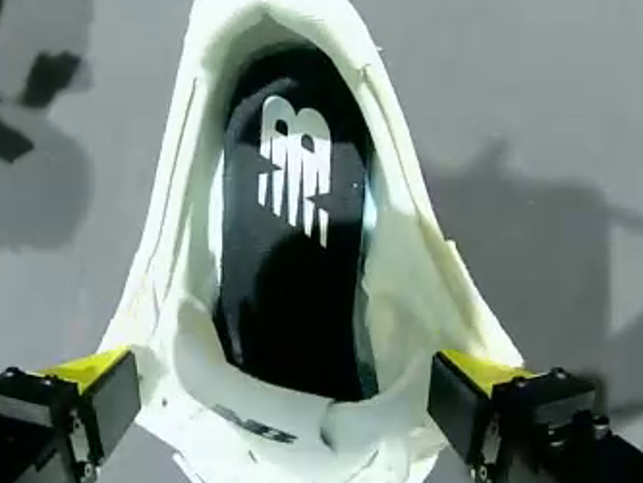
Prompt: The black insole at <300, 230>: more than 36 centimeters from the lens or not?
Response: Nope

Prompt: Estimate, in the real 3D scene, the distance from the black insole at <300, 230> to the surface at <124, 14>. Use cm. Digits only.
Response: 18

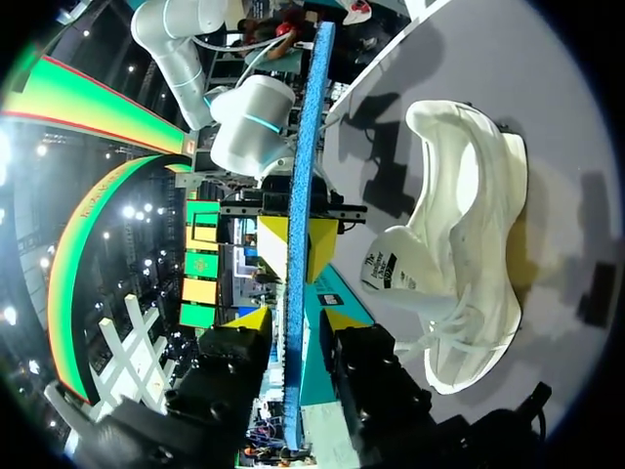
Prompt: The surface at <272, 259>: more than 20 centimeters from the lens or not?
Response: Nope

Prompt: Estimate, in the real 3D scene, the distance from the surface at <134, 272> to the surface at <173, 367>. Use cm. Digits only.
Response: 371

